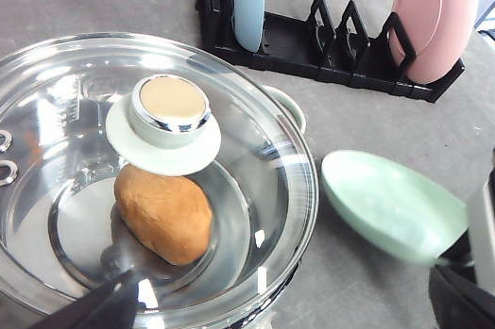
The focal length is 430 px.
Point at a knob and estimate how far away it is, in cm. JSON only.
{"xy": [170, 106], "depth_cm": 25.8}
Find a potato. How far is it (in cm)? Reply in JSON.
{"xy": [163, 213], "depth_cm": 32.2}
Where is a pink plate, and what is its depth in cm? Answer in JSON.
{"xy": [435, 11], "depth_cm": 61.6}
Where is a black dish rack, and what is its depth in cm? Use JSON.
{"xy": [307, 44], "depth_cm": 69.0}
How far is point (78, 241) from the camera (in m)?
0.35
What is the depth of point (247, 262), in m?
0.38
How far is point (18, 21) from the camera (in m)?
0.50
